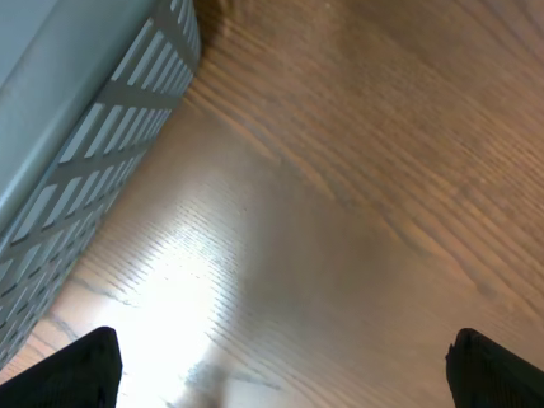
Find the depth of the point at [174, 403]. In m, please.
0.407 m
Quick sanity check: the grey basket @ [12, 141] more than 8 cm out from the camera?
Yes
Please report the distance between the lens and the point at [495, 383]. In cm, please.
7.5 cm
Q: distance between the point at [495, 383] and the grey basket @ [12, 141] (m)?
0.127 m
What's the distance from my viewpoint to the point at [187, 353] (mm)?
399 mm
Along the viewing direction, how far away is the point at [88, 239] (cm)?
34.5 cm
